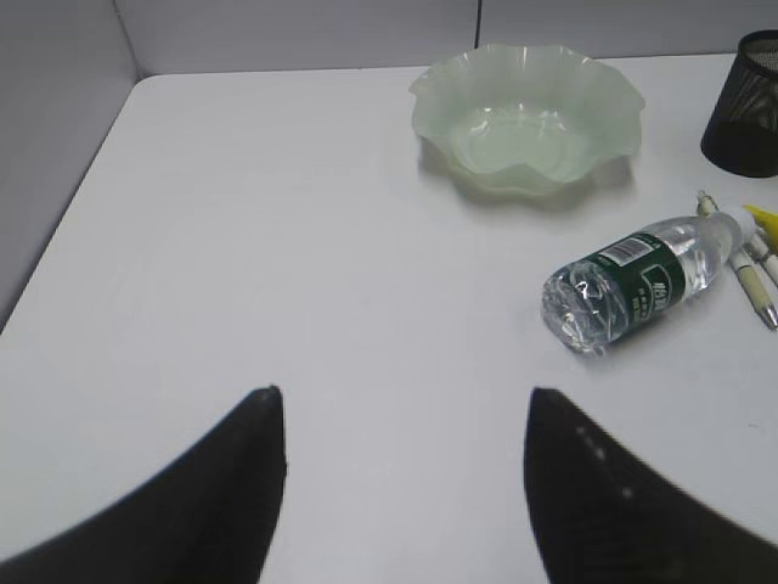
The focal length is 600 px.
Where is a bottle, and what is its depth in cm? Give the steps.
Position in the image: (632, 281)
Edges: (621, 240), (664, 311)
Size in pixels = sqrt((664 - 621)^2 + (311 - 240)^2) = 83 px
Physical size ≈ 5.6 cm
Depth = focal length * physical size / size in pixels = 600 * 5.6 / 83 = 40.5 cm
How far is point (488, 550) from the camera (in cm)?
33.6
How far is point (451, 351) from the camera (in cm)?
42.7
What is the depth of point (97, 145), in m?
0.607
